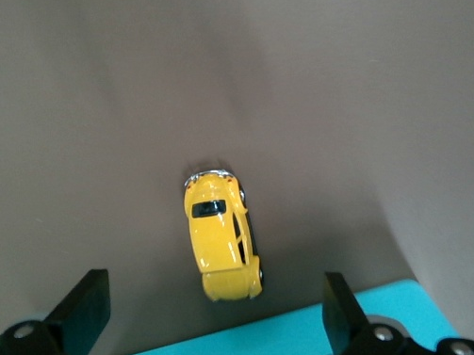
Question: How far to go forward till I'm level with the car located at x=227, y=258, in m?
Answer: ~0.099 m

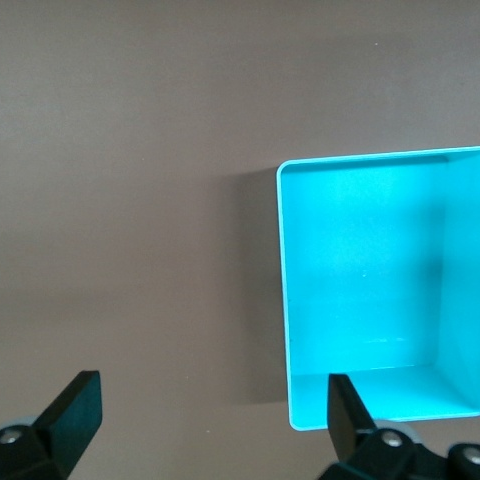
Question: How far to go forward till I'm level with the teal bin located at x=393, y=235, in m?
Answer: ~0.352 m

